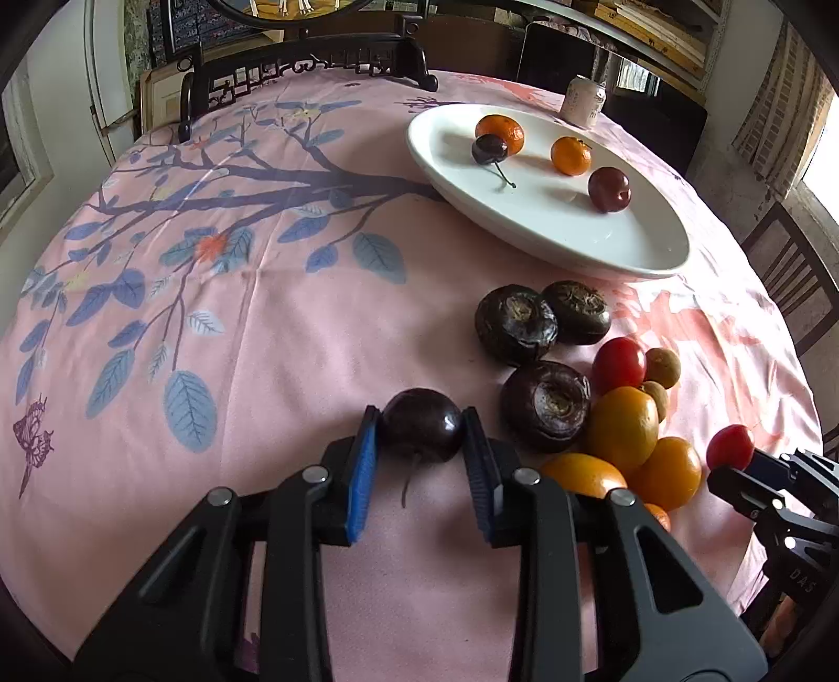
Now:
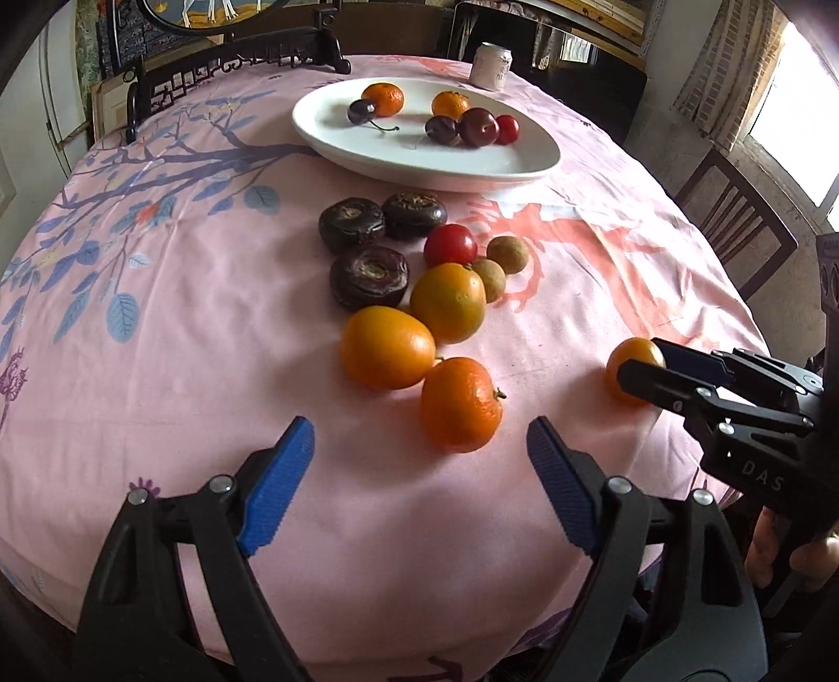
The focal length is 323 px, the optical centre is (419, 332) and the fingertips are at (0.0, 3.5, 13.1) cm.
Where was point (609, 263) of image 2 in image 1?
[723, 363]
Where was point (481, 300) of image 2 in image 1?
[656, 429]
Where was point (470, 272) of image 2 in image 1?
[646, 397]
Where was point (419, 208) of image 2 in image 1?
[592, 312]
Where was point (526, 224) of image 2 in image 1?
[661, 319]
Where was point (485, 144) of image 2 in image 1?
[615, 210]
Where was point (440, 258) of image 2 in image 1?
[614, 379]
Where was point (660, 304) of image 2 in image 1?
[755, 402]
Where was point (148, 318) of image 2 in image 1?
[232, 424]
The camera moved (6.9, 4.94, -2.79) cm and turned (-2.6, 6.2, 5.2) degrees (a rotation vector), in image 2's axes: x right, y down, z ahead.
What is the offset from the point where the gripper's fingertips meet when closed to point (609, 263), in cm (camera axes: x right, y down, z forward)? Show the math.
Same point in image 1: (723, 363)
Lens distortion: too large to triangulate
Estimated depth ~ 22.0 cm
Right of the camera ~ 15.0 cm
Down from the camera ~ -5.5 cm
Offset = (right, down, depth) - fingertips = (15.0, -5.5, 22.0) - (0.0, 3.5, 13.1) = (15.0, -9.0, 8.9) cm
Between the fingers? no
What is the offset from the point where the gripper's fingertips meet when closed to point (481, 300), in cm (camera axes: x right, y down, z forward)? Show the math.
Same point in image 1: (656, 429)
Lens distortion: too large to triangulate
Estimated depth ~ 15.0 cm
Right of the camera = (x - centre x) * depth / focal length = (481 - 419) * 15.0 / 323 = 2.9 cm
Down from the camera = (y - centre y) * depth / focal length = (300 - 332) * 15.0 / 323 = -1.5 cm
Offset = (right, down, depth) - fingertips = (2.9, -1.5, 15.0) - (0.0, 3.5, 13.1) = (2.9, -5.0, 1.9) cm
Between the fingers? no
